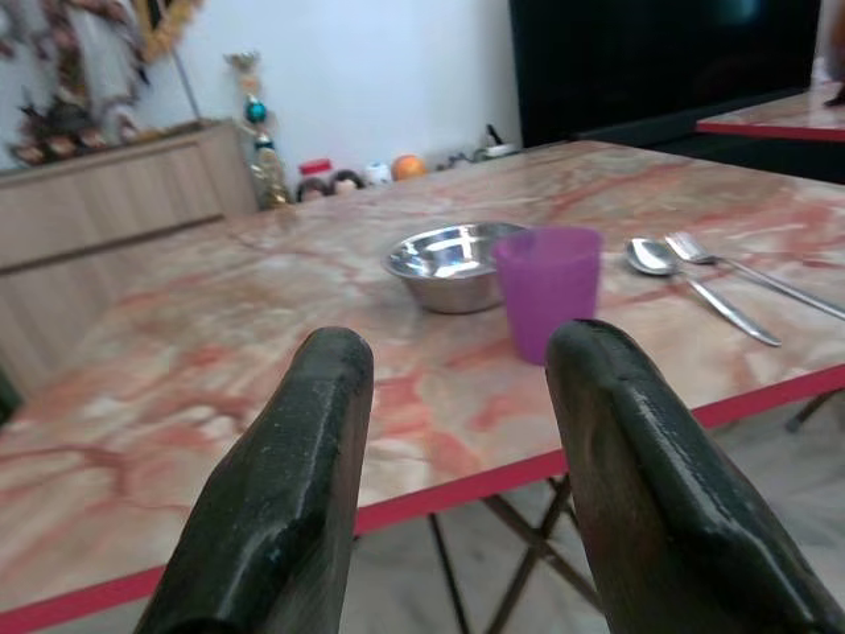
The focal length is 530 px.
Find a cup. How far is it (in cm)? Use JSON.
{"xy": [561, 280], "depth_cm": 33.3}
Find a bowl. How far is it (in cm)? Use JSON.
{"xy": [444, 264], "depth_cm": 52.9}
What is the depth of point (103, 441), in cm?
39.6
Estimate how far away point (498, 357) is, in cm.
39.7
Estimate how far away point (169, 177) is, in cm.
107.2
